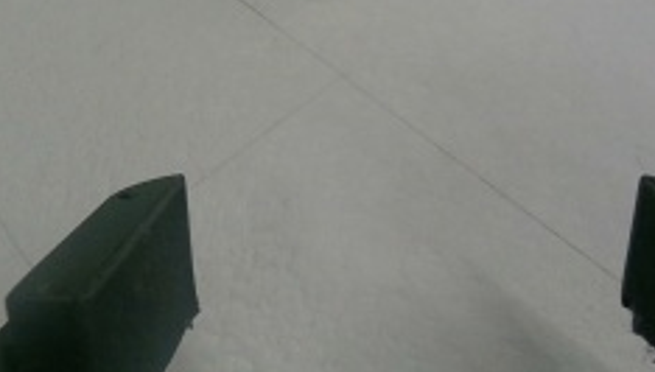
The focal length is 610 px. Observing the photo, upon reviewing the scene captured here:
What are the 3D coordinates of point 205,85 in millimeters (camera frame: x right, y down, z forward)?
(-35, -29, 176)

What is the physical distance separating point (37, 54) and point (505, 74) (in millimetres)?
140

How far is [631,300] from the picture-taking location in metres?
0.09

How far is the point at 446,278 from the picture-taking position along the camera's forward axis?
137 mm

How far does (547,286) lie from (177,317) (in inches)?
3.26

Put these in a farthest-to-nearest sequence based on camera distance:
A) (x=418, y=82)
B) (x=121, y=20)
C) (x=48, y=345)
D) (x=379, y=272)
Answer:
(x=121, y=20), (x=418, y=82), (x=379, y=272), (x=48, y=345)

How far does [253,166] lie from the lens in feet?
0.52

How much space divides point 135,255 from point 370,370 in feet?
0.22

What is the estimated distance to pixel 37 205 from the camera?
0.16 metres

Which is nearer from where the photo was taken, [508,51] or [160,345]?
[160,345]

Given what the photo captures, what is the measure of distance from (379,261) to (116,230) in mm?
74

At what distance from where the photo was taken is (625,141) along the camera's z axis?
15.2 cm

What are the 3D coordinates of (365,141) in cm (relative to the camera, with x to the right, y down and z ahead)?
(1.0, -1.2, 16.0)

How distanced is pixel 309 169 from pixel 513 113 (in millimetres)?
56

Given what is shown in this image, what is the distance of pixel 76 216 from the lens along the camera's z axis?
0.512ft

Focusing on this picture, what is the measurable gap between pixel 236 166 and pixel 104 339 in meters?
0.09

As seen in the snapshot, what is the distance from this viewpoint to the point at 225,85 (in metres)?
0.17

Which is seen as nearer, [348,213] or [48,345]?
[48,345]

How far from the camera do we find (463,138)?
15.7 centimetres

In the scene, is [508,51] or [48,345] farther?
[508,51]

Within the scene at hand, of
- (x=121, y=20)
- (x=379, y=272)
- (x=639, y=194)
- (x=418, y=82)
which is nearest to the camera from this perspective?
(x=639, y=194)

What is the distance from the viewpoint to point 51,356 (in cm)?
6.6

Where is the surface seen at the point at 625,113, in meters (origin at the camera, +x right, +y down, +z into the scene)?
(0.079, -0.019, 0.157)
